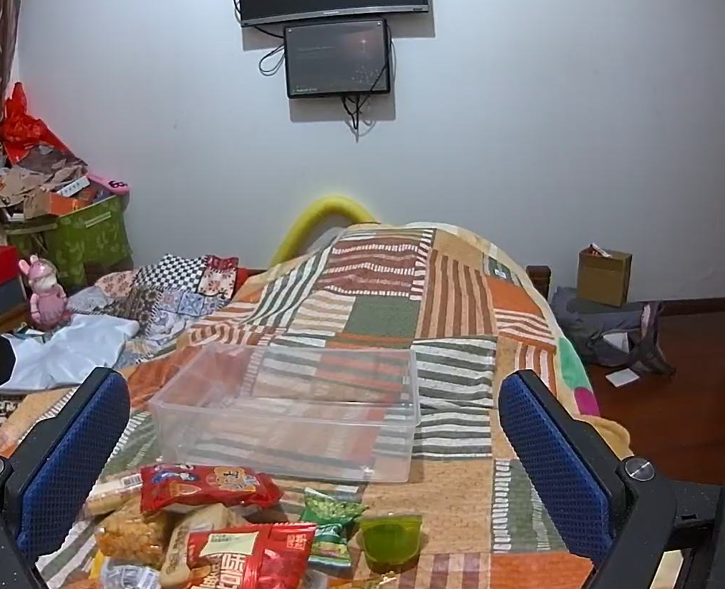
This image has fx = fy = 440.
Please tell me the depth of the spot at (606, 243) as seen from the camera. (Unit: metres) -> 1.7 m
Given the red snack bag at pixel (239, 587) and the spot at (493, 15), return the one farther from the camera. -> the spot at (493, 15)
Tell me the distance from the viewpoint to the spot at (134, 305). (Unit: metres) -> 1.2 m
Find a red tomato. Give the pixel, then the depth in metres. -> This image doesn't seem to have a red tomato in it.
